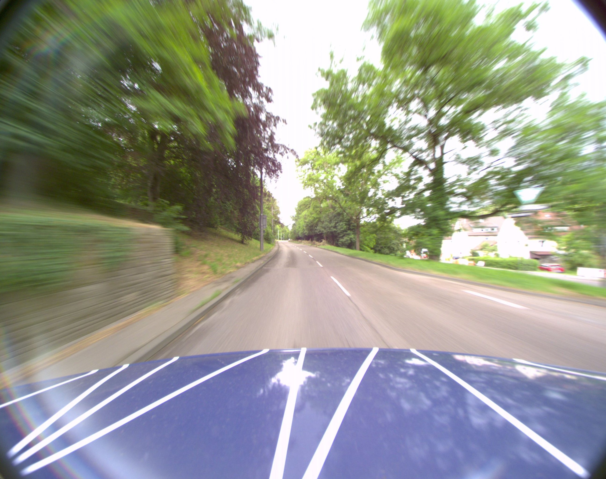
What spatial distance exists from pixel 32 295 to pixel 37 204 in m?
2.96

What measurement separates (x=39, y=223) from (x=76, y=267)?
0.98m

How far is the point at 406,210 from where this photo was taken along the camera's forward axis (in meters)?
14.7

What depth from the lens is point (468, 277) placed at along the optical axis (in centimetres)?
812

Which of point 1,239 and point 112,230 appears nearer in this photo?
point 1,239

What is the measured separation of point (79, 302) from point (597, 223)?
50.2ft

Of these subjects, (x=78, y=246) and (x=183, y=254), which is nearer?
(x=78, y=246)

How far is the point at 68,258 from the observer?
3.03m

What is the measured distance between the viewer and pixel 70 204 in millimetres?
5274

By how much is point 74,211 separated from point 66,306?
342cm

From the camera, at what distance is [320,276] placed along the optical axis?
31.0ft

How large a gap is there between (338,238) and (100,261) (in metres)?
36.5

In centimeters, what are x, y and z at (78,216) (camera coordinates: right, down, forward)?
(-504, -56, 475)

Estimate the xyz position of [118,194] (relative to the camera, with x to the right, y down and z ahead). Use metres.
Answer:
(-6.64, -1.69, 7.61)

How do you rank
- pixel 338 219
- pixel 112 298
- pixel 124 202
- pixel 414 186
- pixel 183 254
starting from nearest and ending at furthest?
pixel 112 298
pixel 124 202
pixel 183 254
pixel 414 186
pixel 338 219

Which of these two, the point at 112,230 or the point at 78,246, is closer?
the point at 78,246

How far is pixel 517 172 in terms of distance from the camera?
12292mm

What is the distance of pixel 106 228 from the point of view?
4.24 metres

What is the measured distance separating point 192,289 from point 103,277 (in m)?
3.10

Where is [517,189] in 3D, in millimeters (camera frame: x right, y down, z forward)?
(10922, -2692, 10881)

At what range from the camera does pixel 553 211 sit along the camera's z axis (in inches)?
345

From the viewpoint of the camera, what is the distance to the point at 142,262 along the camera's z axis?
180 inches

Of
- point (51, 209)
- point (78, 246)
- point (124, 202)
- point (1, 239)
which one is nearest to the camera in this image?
point (1, 239)
